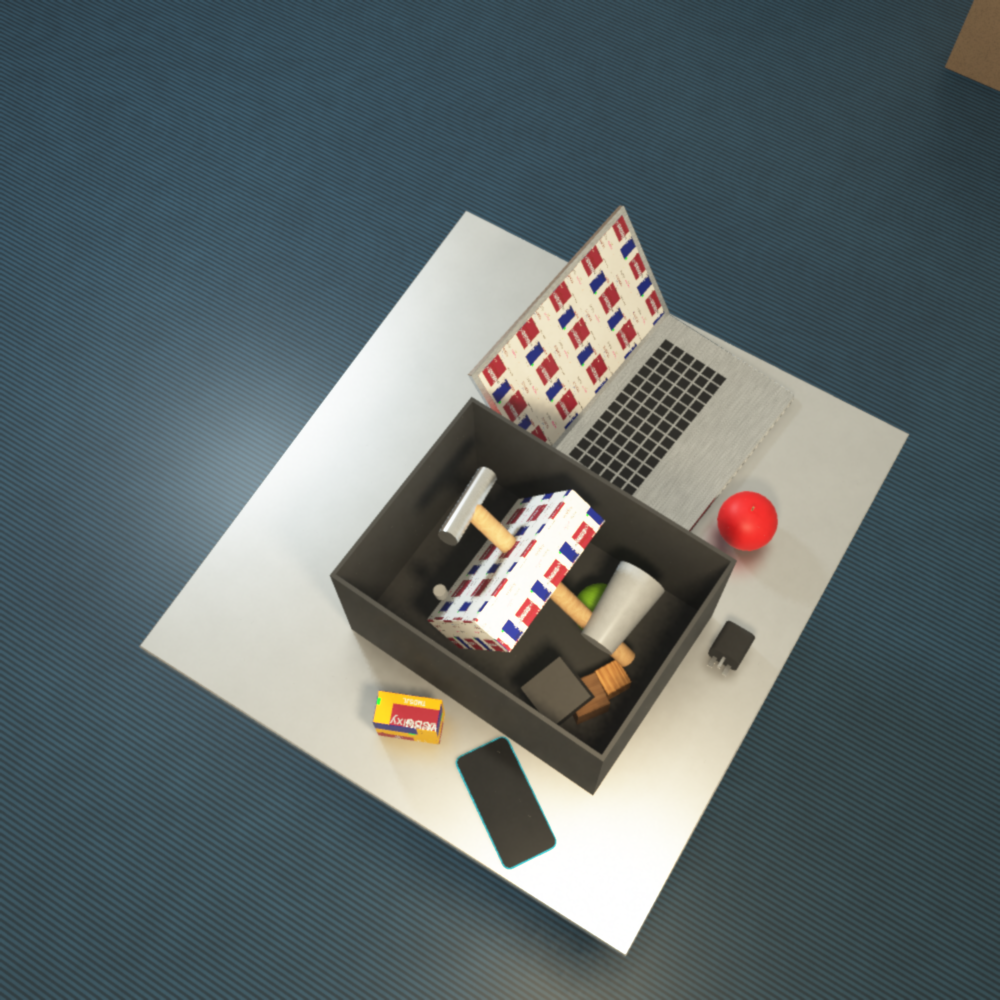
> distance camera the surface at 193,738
2.46 meters.
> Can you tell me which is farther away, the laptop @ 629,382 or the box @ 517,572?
The laptop.
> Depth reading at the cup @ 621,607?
1.62 meters.
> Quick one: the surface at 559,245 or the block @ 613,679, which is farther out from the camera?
The surface at 559,245.
